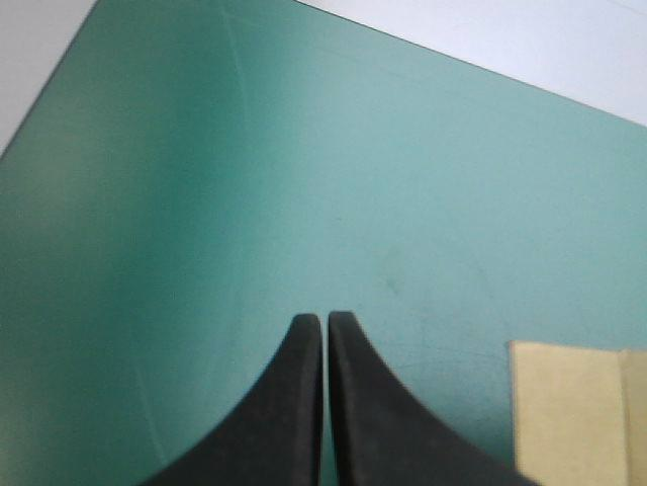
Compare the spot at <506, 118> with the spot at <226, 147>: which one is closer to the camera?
The spot at <226, 147>
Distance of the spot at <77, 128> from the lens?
41 centimetres
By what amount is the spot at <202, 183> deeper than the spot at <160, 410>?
8 centimetres
